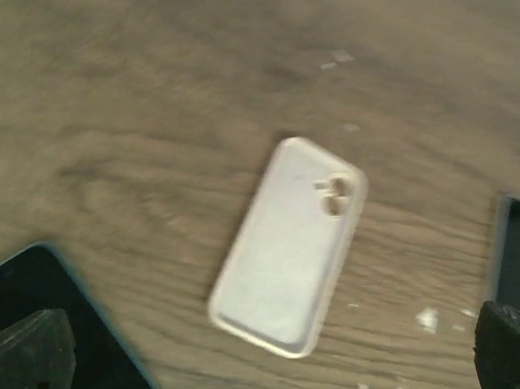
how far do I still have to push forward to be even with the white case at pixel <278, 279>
181 mm
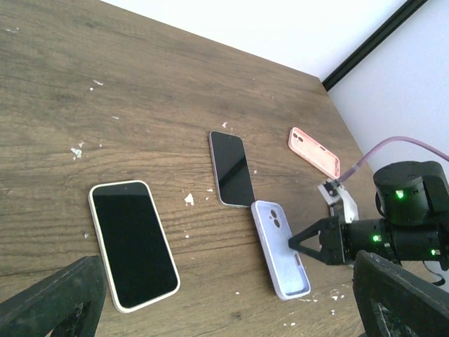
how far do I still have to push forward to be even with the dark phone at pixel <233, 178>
351 mm
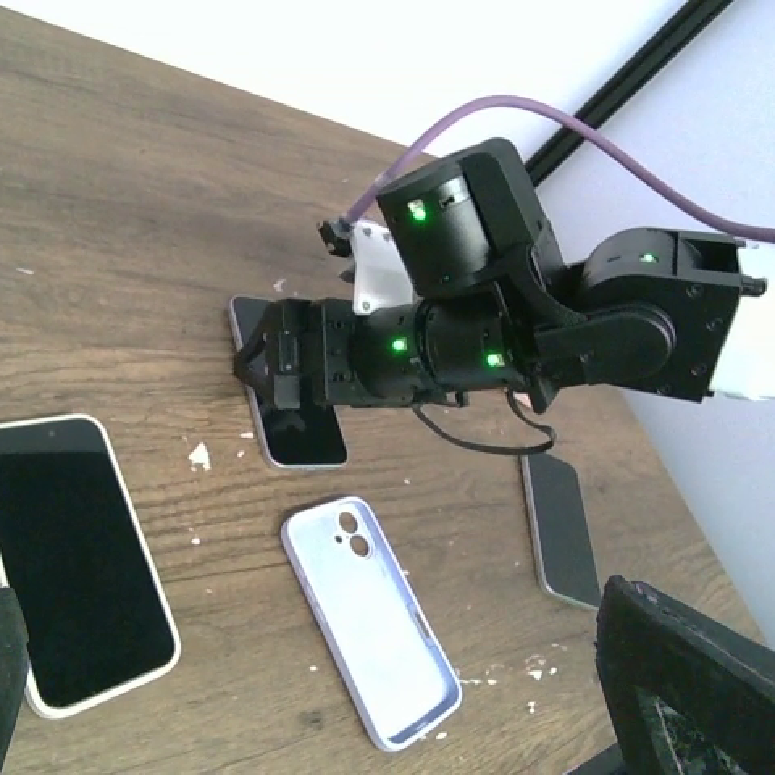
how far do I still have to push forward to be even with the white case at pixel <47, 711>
122 mm
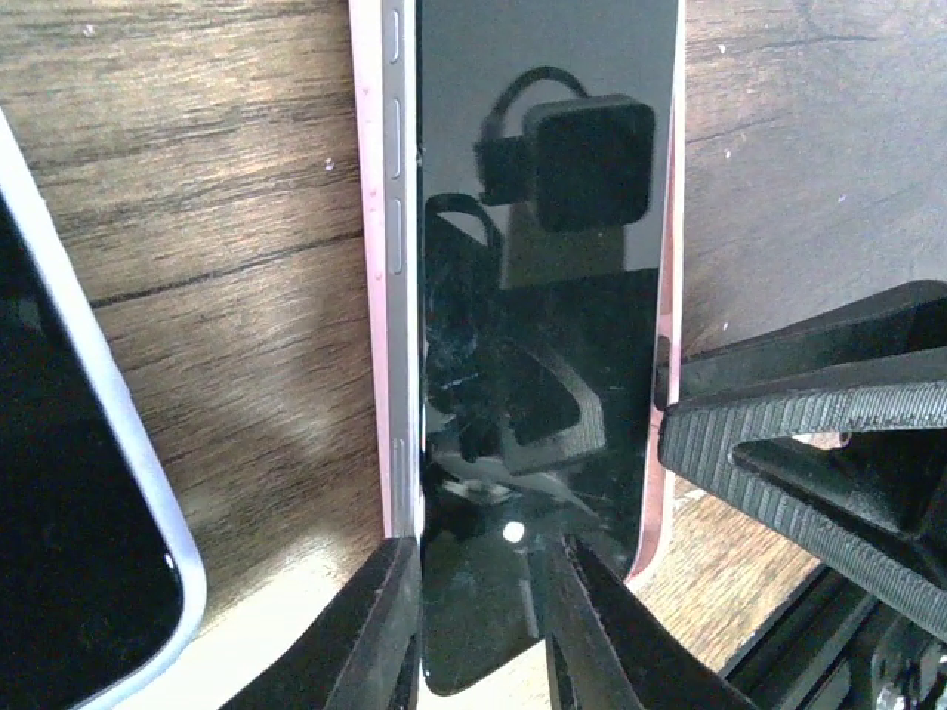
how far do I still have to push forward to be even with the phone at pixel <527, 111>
42 mm
